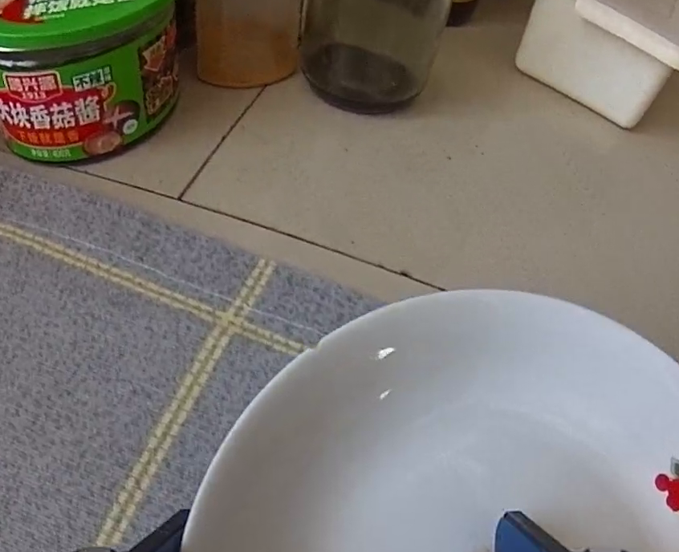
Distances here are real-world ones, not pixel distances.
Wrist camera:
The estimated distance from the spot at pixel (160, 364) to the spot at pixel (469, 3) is 314 millimeters.
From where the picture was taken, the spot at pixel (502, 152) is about 306 millimeters away.
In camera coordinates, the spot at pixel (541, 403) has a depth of 165 millimeters.
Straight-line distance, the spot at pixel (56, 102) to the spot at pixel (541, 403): 224 millimeters.
